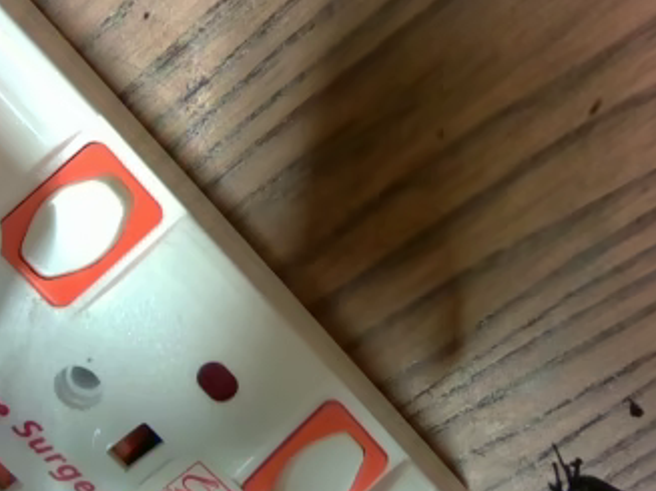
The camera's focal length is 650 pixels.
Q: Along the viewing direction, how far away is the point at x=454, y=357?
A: 0.125 meters or so.
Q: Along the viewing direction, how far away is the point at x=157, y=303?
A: 0.095 meters or so.
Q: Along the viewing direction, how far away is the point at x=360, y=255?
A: 0.119 meters or so.
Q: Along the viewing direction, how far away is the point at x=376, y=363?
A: 0.125 meters or so.
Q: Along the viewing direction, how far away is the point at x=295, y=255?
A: 0.118 meters or so.
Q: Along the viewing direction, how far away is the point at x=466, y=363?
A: 0.126 meters or so.
